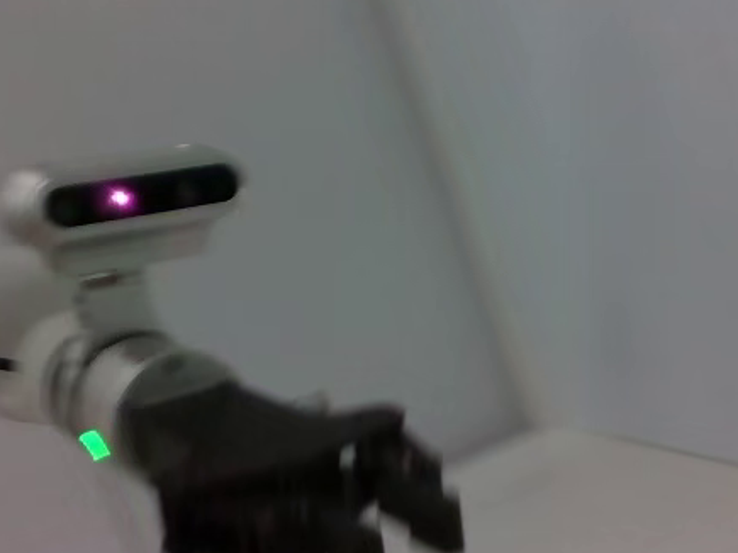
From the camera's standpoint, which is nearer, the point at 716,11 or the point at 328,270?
the point at 716,11

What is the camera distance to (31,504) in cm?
80.8

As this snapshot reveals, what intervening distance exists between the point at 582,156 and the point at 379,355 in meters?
0.286

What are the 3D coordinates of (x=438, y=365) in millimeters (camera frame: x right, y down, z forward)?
(65, 84, 968)

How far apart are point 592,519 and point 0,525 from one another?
0.449 m

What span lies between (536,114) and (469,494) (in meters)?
0.299

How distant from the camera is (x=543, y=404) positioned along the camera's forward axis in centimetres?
91.2

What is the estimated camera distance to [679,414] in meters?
0.767

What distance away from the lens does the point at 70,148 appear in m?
0.833

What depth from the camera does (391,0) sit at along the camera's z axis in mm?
911

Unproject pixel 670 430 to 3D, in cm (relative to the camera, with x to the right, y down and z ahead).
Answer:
(22.6, 11.5, 78.0)

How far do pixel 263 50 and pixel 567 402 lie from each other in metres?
0.404

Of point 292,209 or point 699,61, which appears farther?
point 292,209

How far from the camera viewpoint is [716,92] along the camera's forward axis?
2.085ft

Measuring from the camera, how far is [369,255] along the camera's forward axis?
943 millimetres

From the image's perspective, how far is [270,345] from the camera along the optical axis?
2.961ft

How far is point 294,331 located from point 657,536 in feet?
1.237

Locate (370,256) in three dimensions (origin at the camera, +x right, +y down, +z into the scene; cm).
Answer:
(0.2, -1.8, 94.4)

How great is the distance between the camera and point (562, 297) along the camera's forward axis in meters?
0.839

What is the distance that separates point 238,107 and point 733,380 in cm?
46.0
